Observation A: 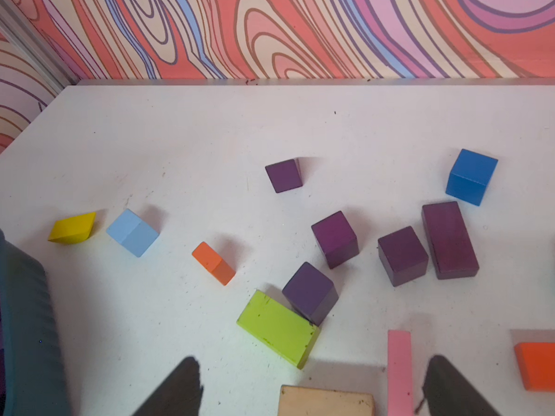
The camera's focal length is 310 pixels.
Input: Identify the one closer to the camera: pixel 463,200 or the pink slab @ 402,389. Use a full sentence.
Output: Comparing pixel 463,200 and the pink slab @ 402,389, the smaller distance from the camera belongs to the pink slab @ 402,389.
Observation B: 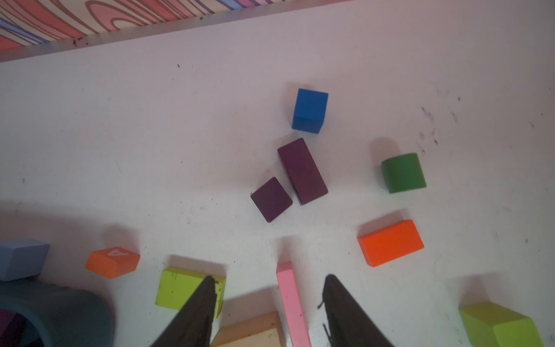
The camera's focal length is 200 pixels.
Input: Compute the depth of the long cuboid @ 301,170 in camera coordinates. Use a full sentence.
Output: In camera coordinates, the long cuboid @ 301,170 has a depth of 20.1 centimeters.
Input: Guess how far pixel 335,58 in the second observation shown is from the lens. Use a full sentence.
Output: The distance between the lens and pixel 335,58 in the second observation shown is 24.4 centimeters.
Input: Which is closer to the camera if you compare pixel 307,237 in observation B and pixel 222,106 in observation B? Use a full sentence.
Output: Comparing how far pixel 307,237 in observation B and pixel 222,106 in observation B are from the camera, the nearer is pixel 307,237 in observation B.
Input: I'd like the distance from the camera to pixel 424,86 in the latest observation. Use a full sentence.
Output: Along the camera's viewing axis, pixel 424,86 in the latest observation is 23.3 centimeters out.
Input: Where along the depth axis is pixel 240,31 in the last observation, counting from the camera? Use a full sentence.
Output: The distance from the camera to pixel 240,31 in the last observation comes out to 25.6 centimeters.
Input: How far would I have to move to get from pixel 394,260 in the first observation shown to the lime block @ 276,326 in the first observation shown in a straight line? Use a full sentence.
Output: Between pixel 394,260 in the first observation shown and the lime block @ 276,326 in the first observation shown, the distance is 10.4 centimeters.
